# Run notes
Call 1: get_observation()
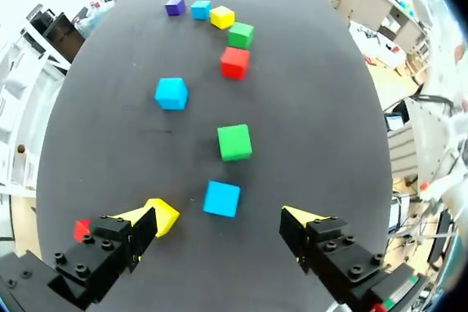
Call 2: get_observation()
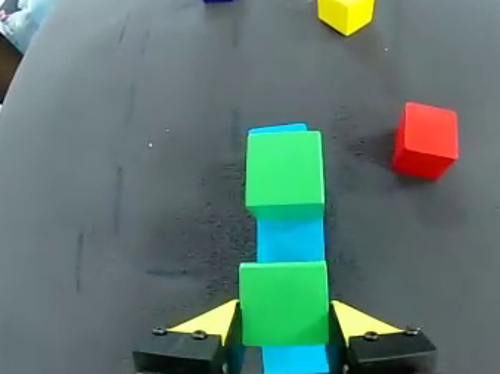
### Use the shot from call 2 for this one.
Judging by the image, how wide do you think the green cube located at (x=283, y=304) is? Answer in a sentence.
From the image, the width of the green cube located at (x=283, y=304) is estimated at 3.0 cm.

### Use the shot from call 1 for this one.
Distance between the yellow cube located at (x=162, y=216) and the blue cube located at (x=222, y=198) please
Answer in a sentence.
Measured point to point, the yellow cube located at (x=162, y=216) and the blue cube located at (x=222, y=198) are 6.5 cm apart.

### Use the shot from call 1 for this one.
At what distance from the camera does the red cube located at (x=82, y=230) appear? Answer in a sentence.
The red cube located at (x=82, y=230) has a depth from the camera of 15.3 cm.

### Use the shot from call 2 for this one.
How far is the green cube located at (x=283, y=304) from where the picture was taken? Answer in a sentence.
The depth of the green cube located at (x=283, y=304) is 9.9 cm.

